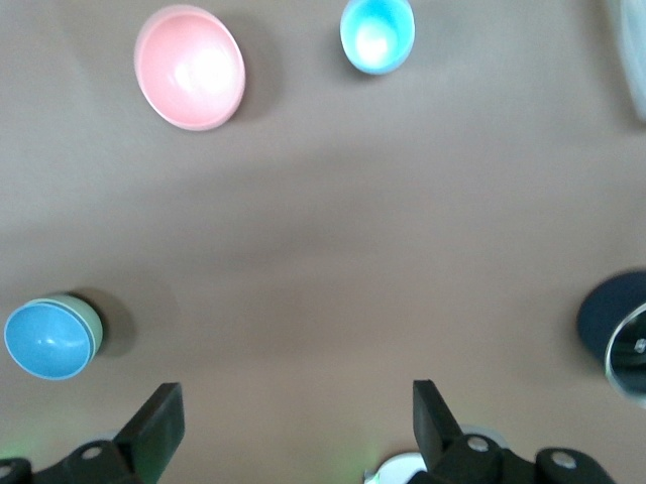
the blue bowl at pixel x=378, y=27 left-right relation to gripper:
Right
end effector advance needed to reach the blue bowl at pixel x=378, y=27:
34.0 cm
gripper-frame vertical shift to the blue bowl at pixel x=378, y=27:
Up: 28.4 cm
